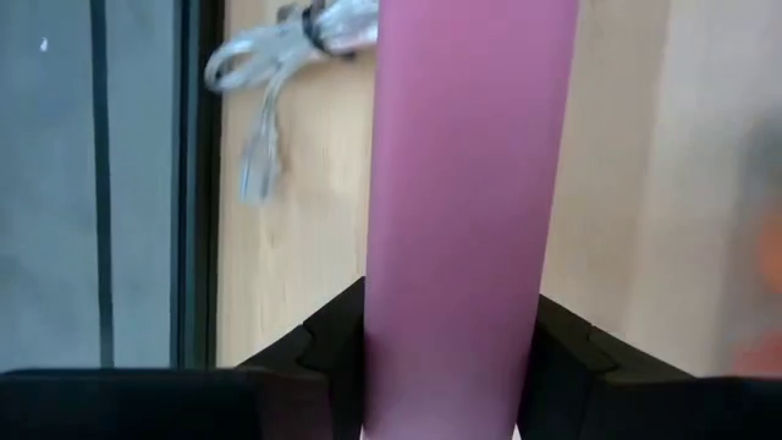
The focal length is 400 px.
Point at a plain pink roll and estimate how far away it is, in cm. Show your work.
Location: (471, 183)
Edge pixels: (369, 214), (548, 223)
Size in pixels = √((548 − 369)² + (223 − 214)²) = 179 px
Physical size ≈ 3.0 cm
Depth = focal length × physical size ÷ size in pixels = 400 × 3.0 ÷ 179 = 6.7 cm
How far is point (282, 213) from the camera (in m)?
0.24
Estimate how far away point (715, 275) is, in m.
0.17
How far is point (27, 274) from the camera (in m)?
1.61
